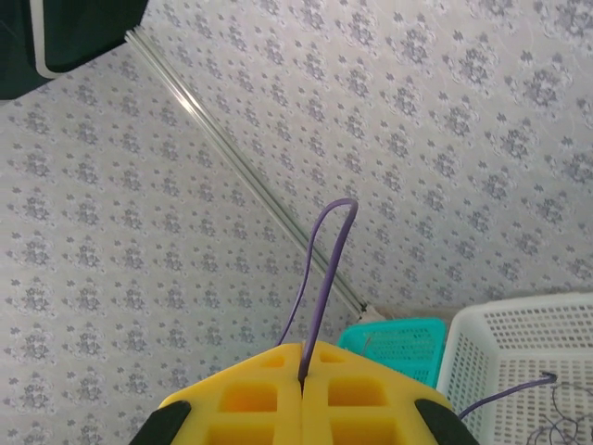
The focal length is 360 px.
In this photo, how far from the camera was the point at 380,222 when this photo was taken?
0.814 metres

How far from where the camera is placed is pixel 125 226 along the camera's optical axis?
783 mm

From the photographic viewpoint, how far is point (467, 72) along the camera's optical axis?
1.625 ft

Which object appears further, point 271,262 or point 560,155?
point 271,262

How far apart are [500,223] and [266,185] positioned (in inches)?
22.25

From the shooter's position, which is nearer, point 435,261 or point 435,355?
point 435,355

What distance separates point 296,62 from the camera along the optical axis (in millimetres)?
650

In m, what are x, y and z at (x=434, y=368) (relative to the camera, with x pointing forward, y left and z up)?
(0.623, -0.236, -0.252)

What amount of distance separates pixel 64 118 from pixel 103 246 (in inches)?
10.97

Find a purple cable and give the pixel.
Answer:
(333,266)

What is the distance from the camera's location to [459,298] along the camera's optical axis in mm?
832

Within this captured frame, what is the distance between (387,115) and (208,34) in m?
0.402

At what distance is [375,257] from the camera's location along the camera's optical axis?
91.3 cm

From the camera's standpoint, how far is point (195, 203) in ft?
2.895

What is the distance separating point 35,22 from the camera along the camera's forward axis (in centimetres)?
215.1

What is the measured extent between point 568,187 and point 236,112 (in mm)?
658

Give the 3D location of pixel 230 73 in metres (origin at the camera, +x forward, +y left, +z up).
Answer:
(0.767, 0.144, 0.318)

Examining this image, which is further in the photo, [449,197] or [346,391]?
[449,197]
